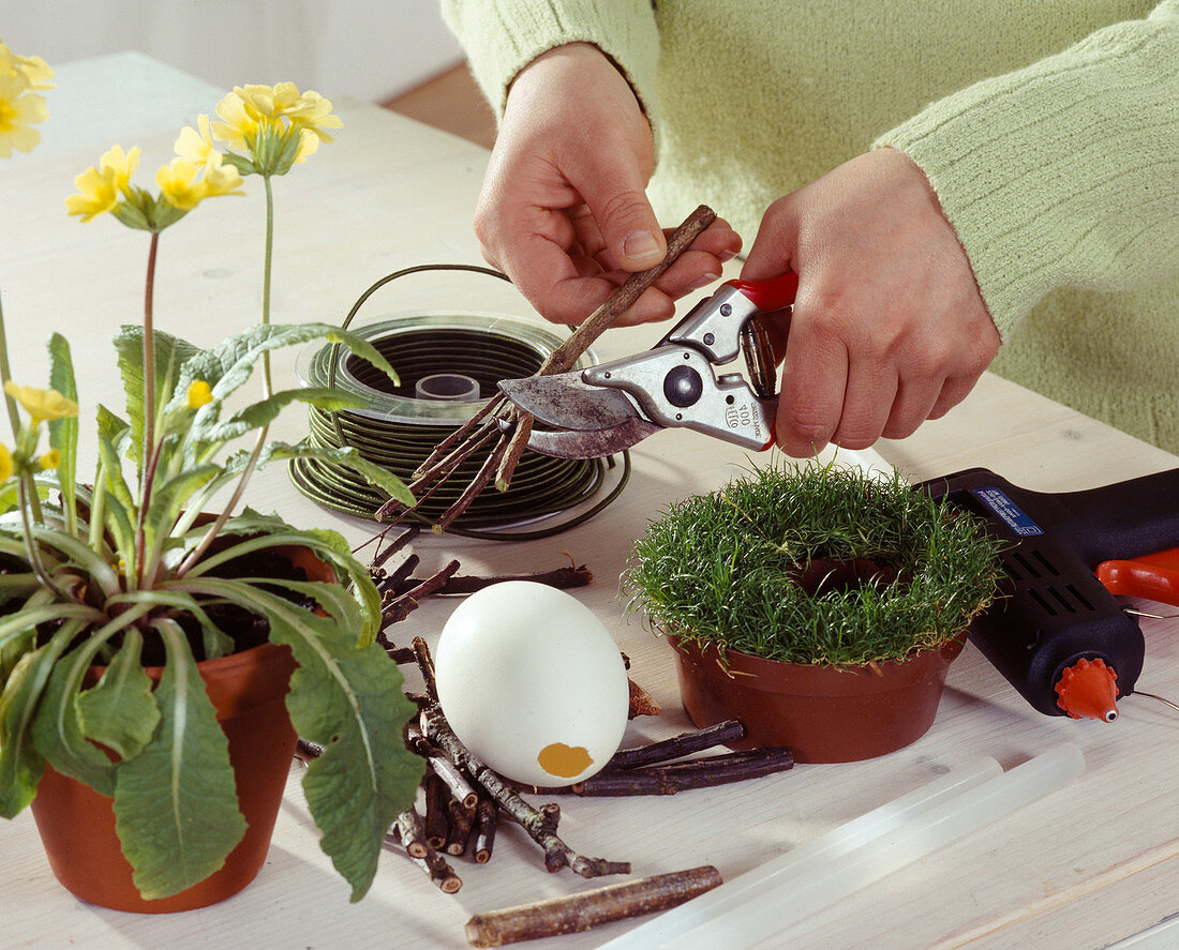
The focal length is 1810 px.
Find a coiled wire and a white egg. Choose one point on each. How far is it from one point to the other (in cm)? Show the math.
Coiled wire: pixel (435, 420), depth ≈ 65.0 cm
White egg: pixel (533, 682), depth ≈ 50.7 cm
Offset in the image plane ≈ 8.7 cm
Depth offset = 65.0 - 50.7 = 14.3 cm
Distance = √(offset in the image plane² + depth offset²) = √(8.7² + 14.3²) = 16.7 cm
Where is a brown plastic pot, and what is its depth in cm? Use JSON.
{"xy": [249, 759], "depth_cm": 46.3}
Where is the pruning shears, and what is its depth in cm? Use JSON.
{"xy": [669, 382], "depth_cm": 61.2}
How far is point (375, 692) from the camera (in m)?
0.446
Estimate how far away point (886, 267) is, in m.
0.625
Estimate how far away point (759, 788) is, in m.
0.538
